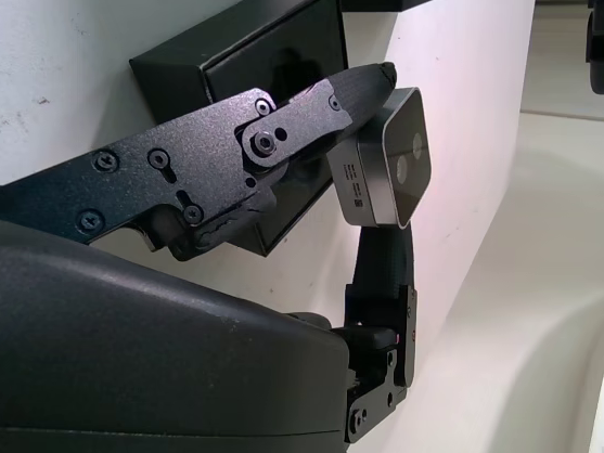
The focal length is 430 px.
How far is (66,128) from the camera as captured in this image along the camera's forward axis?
5.69 inches

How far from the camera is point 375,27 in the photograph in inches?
11.33

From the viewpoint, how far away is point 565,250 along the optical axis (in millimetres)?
971

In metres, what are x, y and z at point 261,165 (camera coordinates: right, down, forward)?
(-0.009, -0.013, 0.092)

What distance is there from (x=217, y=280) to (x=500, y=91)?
56.1 cm

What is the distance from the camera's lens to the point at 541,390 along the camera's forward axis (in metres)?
0.801

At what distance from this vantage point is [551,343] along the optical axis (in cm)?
85.3

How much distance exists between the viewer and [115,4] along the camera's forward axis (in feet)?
0.481

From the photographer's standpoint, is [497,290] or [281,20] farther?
[497,290]

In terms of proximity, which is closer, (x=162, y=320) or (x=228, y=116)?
(x=162, y=320)

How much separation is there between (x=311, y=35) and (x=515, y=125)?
703 mm

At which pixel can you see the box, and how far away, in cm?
[252,63], 15.2 cm

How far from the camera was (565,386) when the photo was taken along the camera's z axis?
0.802 metres

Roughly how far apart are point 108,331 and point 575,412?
3.147 feet

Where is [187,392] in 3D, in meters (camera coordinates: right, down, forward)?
(-0.017, 0.025, 0.063)

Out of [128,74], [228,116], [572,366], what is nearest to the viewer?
[228,116]

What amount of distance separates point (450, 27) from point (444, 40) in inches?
0.63

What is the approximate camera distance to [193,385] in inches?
2.51
